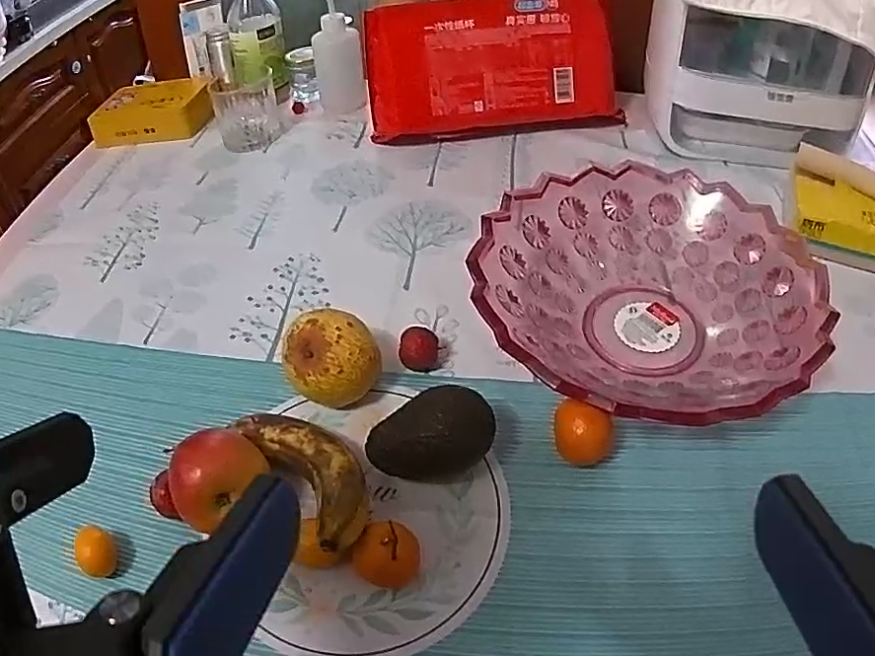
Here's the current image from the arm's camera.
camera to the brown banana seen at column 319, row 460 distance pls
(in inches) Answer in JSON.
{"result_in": 13.8}
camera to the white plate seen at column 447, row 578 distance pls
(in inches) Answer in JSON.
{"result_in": 13.2}
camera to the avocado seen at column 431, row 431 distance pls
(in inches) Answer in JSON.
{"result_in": 14.0}
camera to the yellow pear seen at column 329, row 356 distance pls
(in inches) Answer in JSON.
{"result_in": 15.2}
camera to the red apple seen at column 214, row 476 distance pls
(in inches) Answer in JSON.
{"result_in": 12.3}
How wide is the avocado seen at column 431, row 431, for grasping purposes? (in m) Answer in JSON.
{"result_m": 0.079}
